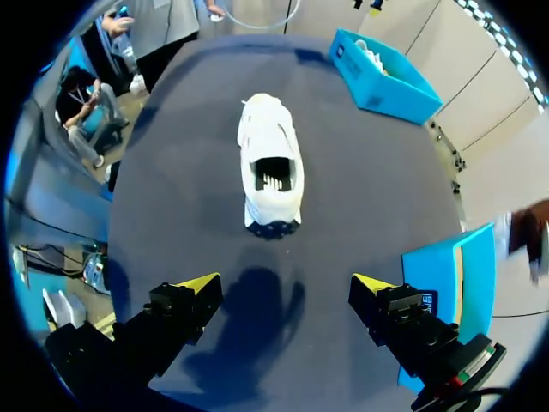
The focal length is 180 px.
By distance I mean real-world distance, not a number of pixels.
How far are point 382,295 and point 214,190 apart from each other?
1.024ft

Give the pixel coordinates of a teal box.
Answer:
(438, 267)

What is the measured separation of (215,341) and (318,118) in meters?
0.522

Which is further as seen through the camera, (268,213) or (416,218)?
(416,218)

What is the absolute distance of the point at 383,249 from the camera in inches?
12.82

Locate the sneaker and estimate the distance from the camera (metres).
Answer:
(270, 167), 0.298 metres

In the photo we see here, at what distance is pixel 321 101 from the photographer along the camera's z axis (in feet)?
1.361

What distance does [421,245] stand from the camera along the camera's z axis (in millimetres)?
342

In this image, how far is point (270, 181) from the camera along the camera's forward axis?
0.291 m

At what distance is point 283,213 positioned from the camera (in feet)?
0.716

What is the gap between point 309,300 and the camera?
282 millimetres

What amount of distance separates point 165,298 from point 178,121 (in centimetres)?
43.8

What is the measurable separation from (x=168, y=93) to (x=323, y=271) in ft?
2.065

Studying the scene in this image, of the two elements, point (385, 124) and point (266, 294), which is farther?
point (385, 124)

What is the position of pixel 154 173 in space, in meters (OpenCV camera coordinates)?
(-0.280, -0.080, 0.305)

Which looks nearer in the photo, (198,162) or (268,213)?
(268,213)

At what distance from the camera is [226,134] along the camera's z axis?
35.0 centimetres

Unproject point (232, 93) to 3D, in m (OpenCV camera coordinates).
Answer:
(-0.143, -0.311, 0.388)

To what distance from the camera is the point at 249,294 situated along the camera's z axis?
0.273m
